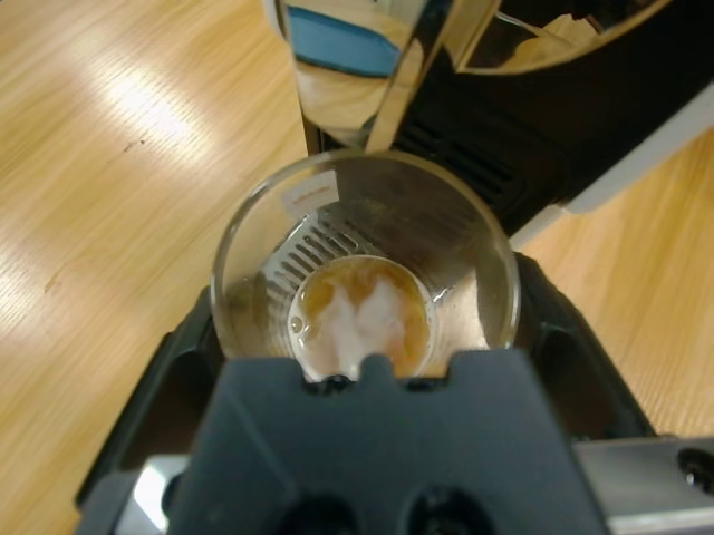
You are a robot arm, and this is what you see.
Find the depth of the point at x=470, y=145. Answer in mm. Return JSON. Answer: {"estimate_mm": 84}
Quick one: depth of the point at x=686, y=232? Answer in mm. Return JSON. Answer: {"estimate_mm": 219}
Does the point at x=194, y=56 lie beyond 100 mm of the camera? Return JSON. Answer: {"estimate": true}
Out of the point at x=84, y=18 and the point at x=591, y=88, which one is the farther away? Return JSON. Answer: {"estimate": "point at x=84, y=18"}
